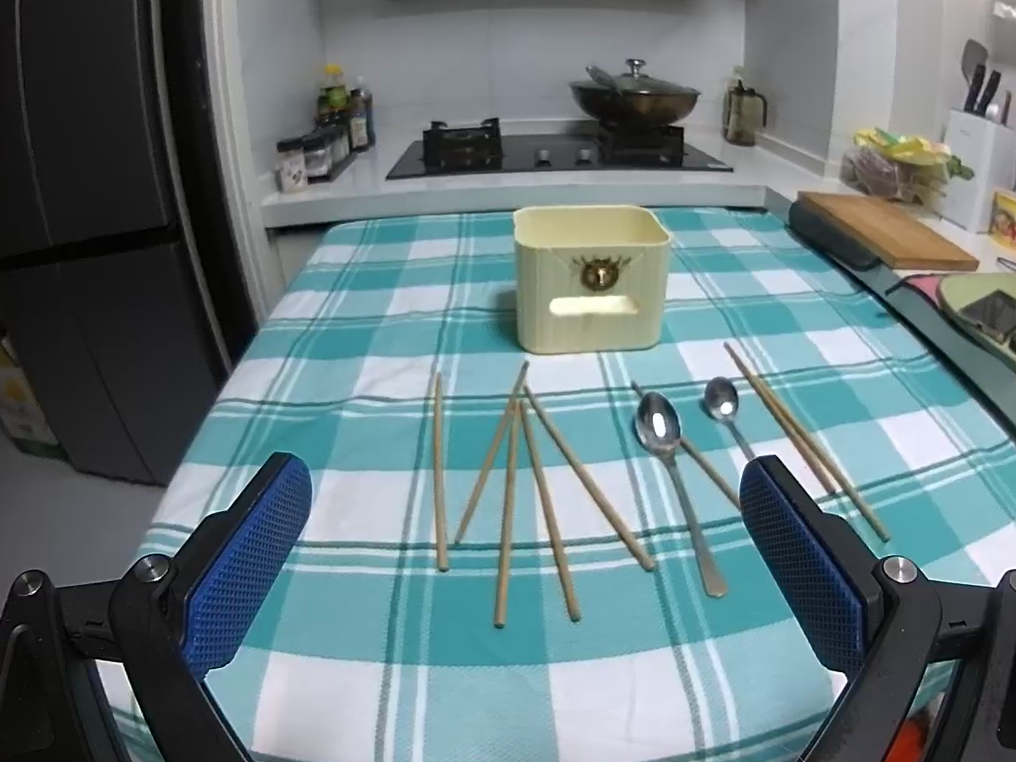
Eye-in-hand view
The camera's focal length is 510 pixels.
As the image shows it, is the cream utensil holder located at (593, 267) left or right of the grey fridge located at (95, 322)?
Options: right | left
right

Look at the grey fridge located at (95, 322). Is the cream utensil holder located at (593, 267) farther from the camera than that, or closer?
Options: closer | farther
closer

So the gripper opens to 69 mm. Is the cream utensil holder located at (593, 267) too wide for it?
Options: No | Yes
Yes

